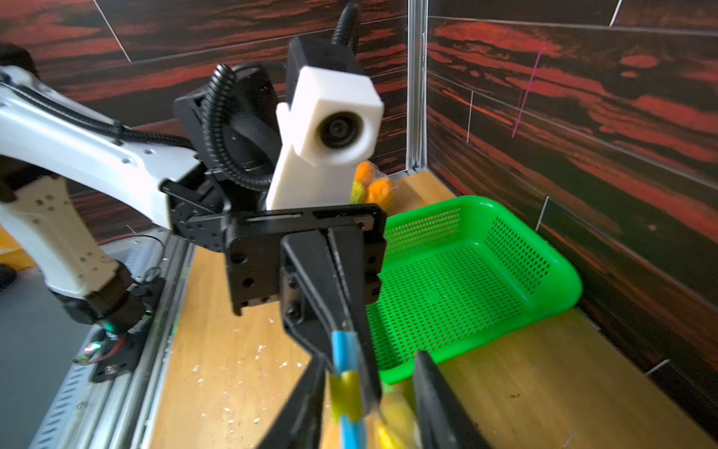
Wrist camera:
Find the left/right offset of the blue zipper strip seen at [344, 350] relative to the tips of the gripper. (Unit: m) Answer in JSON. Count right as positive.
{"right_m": -0.008}
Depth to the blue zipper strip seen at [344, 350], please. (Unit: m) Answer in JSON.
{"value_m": 0.102}
